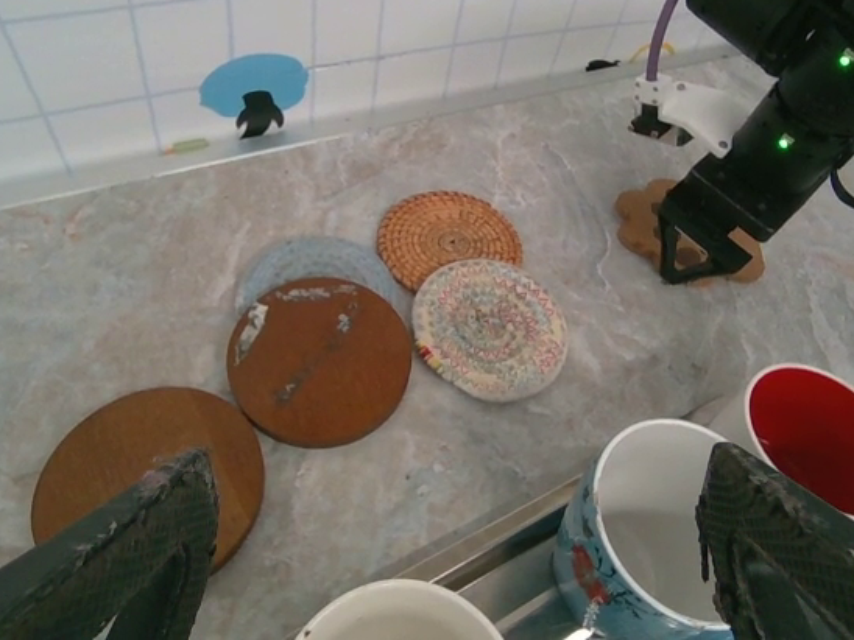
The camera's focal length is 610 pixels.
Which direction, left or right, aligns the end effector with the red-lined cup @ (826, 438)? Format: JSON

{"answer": "right"}

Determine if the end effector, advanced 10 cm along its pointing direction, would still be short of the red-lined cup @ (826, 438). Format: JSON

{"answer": true}

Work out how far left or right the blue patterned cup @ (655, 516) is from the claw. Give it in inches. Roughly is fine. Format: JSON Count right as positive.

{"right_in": 4}

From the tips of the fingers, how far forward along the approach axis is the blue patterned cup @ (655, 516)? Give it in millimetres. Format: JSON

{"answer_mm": 148}

